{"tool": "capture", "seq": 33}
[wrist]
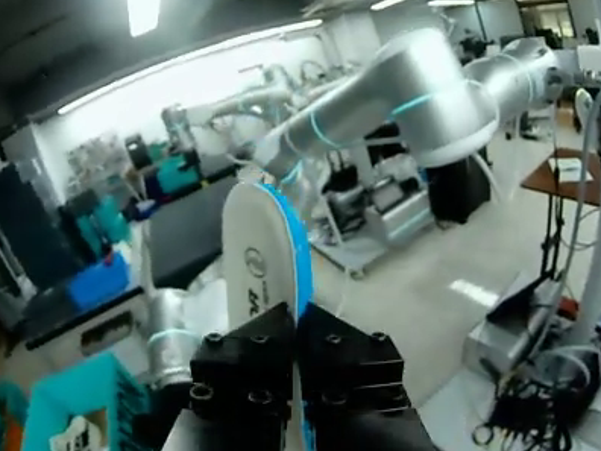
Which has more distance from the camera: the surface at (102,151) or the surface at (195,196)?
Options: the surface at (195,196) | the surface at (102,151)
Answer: the surface at (102,151)
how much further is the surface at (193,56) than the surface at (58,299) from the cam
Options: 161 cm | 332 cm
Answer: 332 cm
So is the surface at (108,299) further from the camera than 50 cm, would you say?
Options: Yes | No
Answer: Yes
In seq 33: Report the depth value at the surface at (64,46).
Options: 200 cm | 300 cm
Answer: 300 cm
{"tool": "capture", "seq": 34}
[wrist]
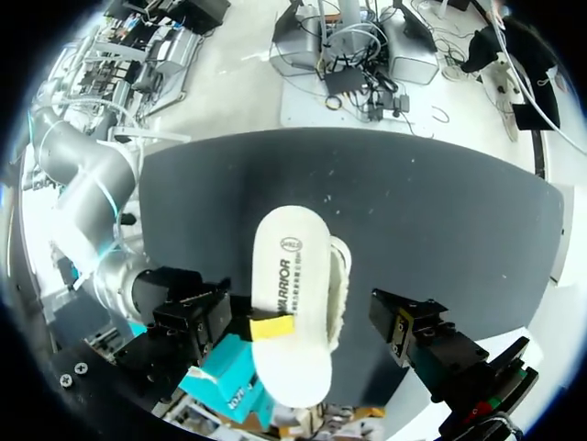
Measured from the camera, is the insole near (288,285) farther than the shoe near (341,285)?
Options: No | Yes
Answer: No
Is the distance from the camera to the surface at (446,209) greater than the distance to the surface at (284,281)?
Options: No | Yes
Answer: Yes
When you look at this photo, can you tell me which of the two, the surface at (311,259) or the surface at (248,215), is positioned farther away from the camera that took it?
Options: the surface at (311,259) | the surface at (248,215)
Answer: the surface at (248,215)
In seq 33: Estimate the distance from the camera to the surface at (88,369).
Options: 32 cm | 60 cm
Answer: 60 cm
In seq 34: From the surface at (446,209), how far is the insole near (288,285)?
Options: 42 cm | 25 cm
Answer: 25 cm
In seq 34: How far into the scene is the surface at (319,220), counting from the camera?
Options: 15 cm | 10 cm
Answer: 15 cm
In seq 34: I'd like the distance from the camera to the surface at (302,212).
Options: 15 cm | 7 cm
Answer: 15 cm
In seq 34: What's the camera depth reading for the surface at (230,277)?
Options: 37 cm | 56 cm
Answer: 37 cm
